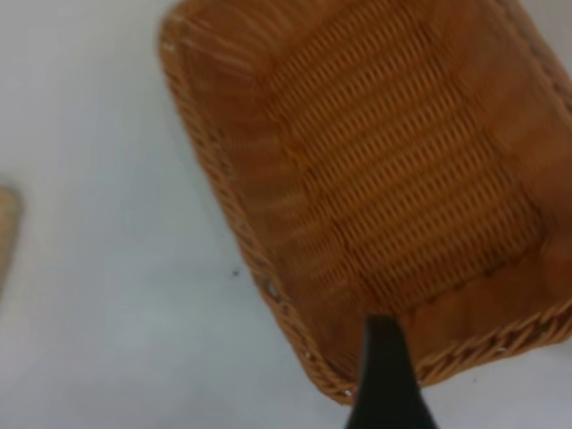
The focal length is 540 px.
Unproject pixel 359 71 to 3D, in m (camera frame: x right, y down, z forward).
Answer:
(0.057, -0.107, 0.398)

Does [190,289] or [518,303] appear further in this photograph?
[190,289]

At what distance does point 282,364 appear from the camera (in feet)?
1.370

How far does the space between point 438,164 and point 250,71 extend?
0.154 meters

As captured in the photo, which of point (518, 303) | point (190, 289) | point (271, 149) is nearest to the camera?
point (518, 303)

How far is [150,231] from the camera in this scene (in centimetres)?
47.2

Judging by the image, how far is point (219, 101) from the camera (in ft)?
1.230

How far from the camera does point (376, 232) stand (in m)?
0.386

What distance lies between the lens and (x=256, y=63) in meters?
0.410

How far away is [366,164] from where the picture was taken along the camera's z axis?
0.392 metres

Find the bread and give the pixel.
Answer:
(8, 232)

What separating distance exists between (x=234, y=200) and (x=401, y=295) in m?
0.135

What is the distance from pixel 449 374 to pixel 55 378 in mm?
371

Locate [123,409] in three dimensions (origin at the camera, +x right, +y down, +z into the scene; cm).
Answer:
(-13.5, 16.5, 47.2)

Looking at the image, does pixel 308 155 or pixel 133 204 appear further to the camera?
pixel 133 204

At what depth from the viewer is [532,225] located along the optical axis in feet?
1.157

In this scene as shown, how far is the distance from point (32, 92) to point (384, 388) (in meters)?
0.534

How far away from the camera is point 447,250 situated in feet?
1.212
